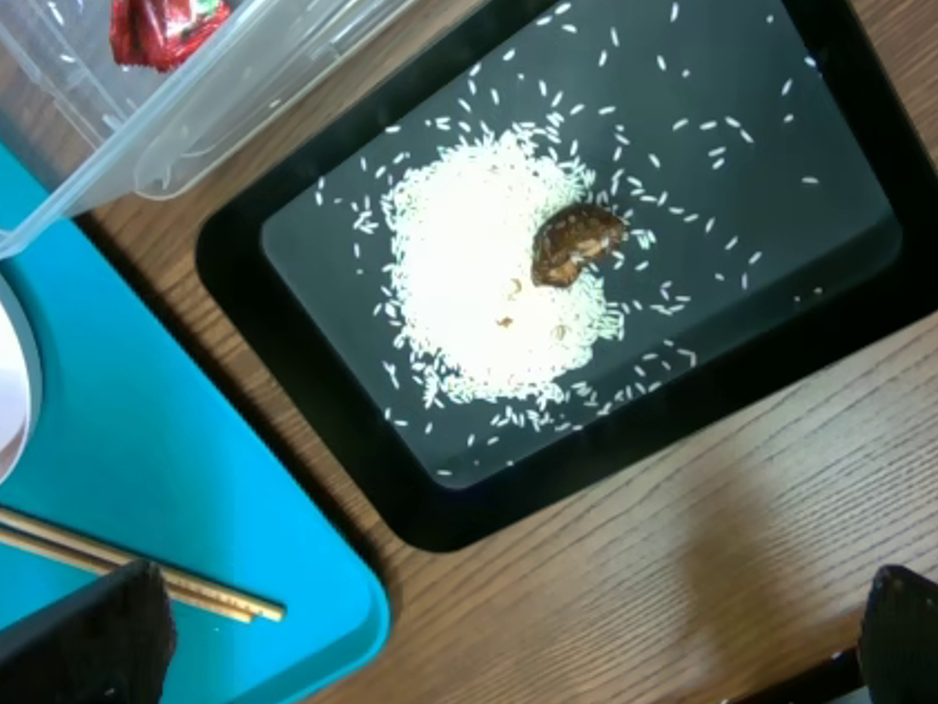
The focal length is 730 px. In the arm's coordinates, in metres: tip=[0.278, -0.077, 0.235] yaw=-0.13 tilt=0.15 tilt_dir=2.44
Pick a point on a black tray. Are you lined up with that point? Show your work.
Black tray: pixel (863, 248)
Going straight down, the gripper lands at: (584, 244)
Gap right in the picture ≈ 0.117 m
Gap up in the picture ≈ -0.001 m
Picture right, in the arm's axes = (cos(yaw), sin(yaw)) = (cos(-0.13), sin(-0.13)) = (0.992, -0.130)
Picture up, in the arm's axes = (-sin(yaw), cos(yaw)) = (0.130, 0.992)
Move = gap right × picture right + gap up × picture up = 0.117 × (0.992, -0.130) + (-0.001) × (0.130, 0.992) = (0.116, -0.016) m
Target = tip + move = (0.278, -0.077) + (0.116, -0.016) = (0.394, -0.093) m
Length of the move = √(0.116² + (-0.016)²) = 0.117 m
Lined up (within 0.02 m)? 0.117 ≥ 0.02, so no
